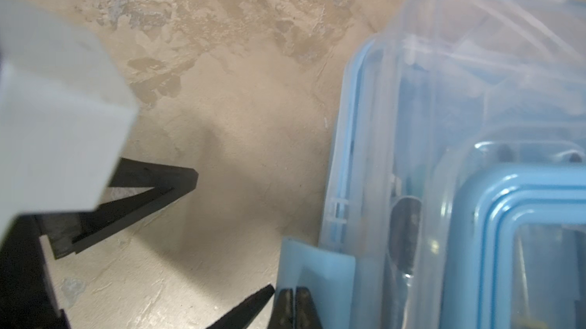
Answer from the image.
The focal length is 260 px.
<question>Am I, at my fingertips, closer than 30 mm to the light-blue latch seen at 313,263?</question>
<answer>yes</answer>
